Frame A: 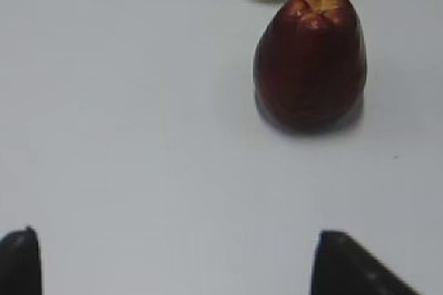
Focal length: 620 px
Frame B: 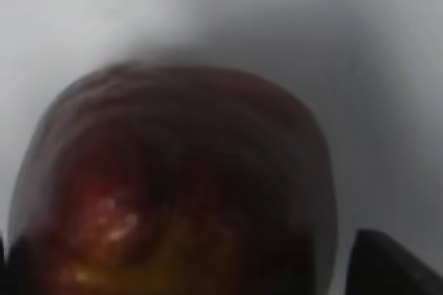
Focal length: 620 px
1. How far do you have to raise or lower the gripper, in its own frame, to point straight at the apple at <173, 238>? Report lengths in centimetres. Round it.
2 cm up
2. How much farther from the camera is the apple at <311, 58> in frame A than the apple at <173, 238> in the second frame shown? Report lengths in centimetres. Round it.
28 cm
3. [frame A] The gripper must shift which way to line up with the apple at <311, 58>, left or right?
Right
